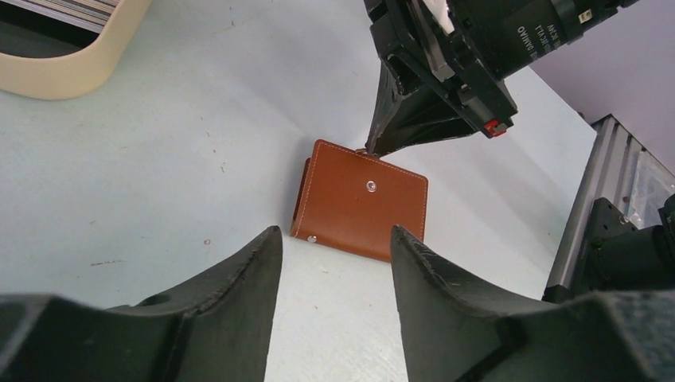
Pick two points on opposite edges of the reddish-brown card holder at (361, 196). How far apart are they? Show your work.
Real size ~ 10.6 cm
Opposite edges: (300, 186), (424, 221)
Size in the image = sqrt((424 - 300)**2 + (221 - 186)**2) = 129 px
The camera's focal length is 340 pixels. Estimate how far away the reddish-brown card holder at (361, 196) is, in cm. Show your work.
Distance = focal length * real size / size in the image = 340 * 10.6 / 129 = 27.9 cm
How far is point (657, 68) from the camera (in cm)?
49.1
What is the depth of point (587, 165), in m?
0.473
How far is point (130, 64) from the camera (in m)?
0.262
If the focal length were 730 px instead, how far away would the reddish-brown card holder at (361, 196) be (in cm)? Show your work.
Distance = focal length * real size / size in the image = 730 * 10.6 / 129 = 60.0 cm
